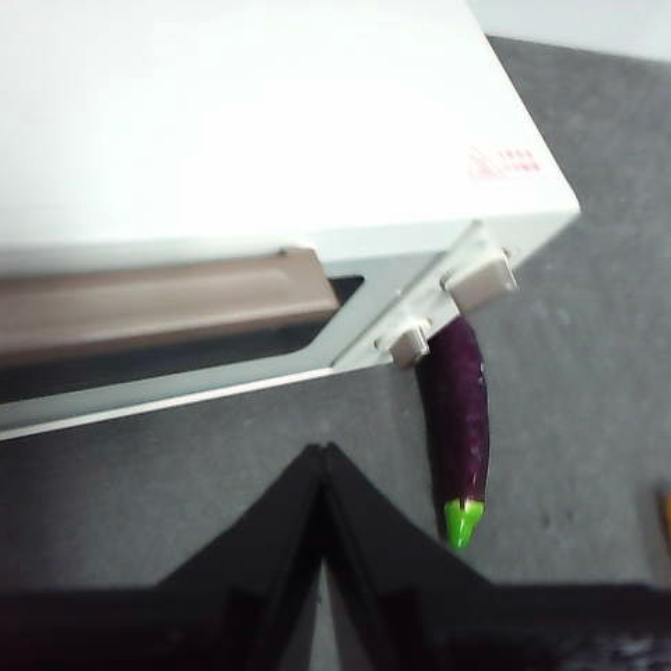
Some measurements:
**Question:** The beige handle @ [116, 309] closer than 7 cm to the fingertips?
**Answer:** nope

